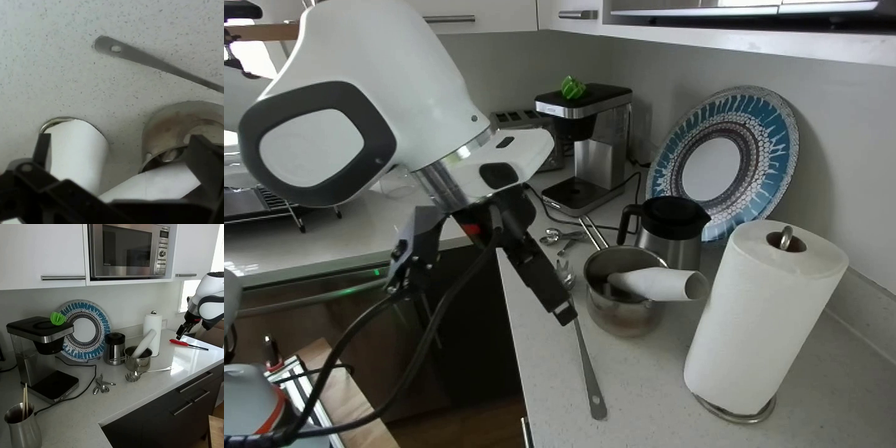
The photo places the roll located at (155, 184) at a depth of 14.5 in.
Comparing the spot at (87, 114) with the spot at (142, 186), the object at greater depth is the spot at (87, 114).
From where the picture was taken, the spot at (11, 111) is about 18.4 in away.
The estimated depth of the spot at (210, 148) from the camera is 5.8 in.
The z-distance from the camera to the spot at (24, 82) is 16.5 in.
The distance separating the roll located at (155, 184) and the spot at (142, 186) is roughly 0.8 in.
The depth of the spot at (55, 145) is 16.4 in.
